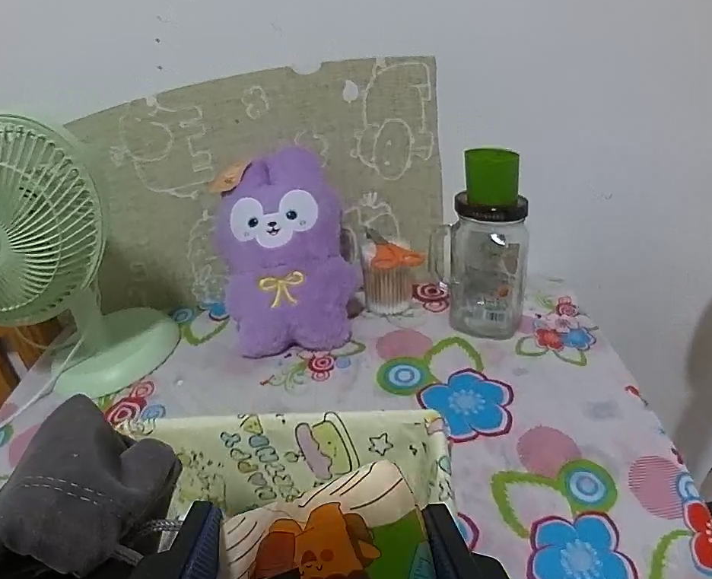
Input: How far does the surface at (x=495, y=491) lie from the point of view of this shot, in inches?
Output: Somewhere near 11.8 in.
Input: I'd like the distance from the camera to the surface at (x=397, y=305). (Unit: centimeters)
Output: Around 52.7 cm.
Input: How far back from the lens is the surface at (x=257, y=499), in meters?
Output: The surface at (x=257, y=499) sits about 0.267 m away.
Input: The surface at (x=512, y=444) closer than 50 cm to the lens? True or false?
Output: True
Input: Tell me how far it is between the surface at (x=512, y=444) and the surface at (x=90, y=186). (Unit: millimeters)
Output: I get 404 mm.
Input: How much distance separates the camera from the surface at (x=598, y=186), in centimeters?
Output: The camera is 54.0 cm from the surface at (x=598, y=186).
